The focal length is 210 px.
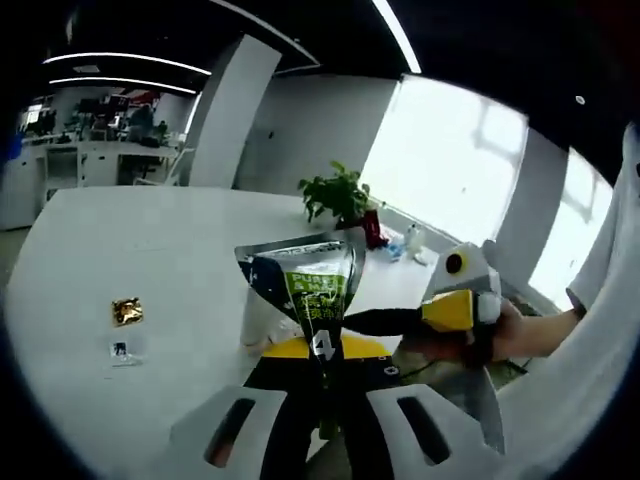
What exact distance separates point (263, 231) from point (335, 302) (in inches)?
28.74

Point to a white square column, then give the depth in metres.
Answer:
[225, 125], 2.296 metres

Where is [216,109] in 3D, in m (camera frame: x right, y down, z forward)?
(-1.384, -1.663, 2.064)

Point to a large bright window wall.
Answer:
[450, 170]

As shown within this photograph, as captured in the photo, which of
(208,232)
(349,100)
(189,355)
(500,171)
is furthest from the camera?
(349,100)

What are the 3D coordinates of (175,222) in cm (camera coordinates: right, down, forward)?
(-49.9, -5.9, 57.8)

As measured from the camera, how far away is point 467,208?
76.28 inches

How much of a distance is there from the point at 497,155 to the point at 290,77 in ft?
11.32

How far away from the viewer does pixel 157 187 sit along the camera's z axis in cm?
78.2

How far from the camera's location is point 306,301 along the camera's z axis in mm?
106

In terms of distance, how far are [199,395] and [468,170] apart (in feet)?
8.64

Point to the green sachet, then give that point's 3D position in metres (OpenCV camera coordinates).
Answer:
(308, 285), at (-0.009, 0.024, 0.111)

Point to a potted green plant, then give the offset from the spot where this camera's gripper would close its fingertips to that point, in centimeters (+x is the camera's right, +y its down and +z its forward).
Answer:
(335, 195), offset (5.1, -25.8, 85.0)

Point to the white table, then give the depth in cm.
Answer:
(150, 250), 40.4 cm

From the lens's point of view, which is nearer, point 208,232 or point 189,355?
point 189,355

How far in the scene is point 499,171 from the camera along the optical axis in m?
1.67

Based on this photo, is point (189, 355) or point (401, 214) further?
point (401, 214)

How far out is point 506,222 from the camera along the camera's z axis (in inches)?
64.34

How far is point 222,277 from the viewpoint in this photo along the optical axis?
0.45m

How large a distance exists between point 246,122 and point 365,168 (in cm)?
178.8

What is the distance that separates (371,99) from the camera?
2.33m

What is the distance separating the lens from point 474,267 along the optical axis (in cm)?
18.6
